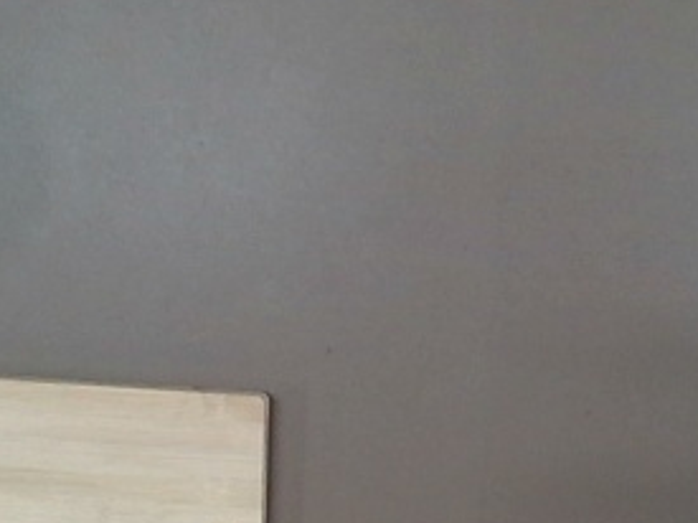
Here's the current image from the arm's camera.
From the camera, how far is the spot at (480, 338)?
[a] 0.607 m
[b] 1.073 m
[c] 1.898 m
a
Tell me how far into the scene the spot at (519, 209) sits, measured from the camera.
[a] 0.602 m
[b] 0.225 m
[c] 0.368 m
a
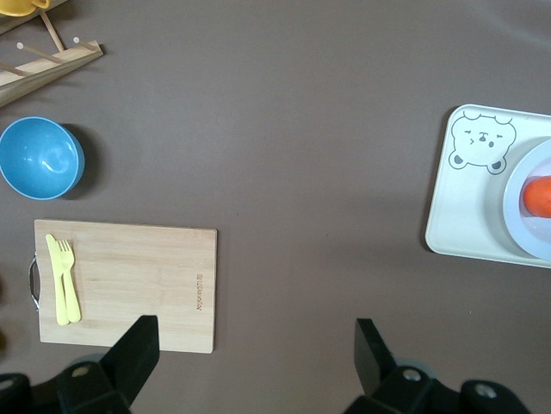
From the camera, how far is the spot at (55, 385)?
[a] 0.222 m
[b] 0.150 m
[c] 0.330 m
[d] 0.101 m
d
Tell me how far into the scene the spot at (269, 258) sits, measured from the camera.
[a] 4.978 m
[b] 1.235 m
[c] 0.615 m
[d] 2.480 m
c
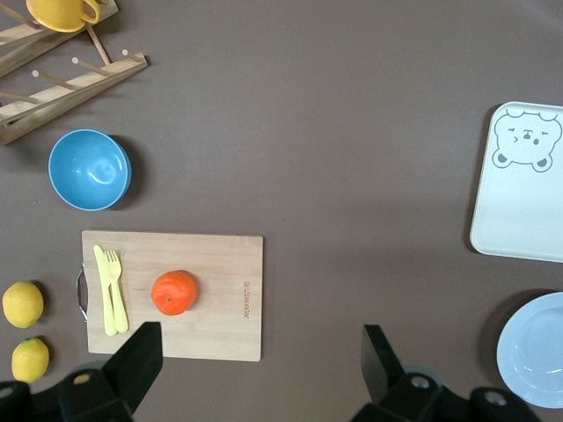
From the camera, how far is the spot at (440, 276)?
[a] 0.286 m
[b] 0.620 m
b
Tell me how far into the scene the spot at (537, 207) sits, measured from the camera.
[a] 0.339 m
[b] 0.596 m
b
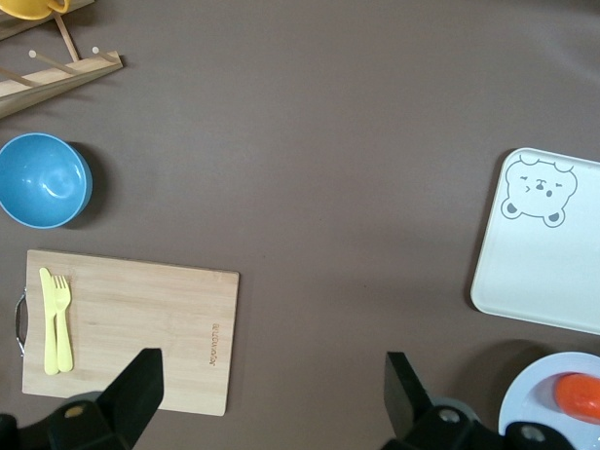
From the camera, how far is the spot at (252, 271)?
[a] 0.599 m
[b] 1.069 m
a
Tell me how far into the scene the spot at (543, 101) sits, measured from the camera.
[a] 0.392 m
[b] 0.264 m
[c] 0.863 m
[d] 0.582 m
d
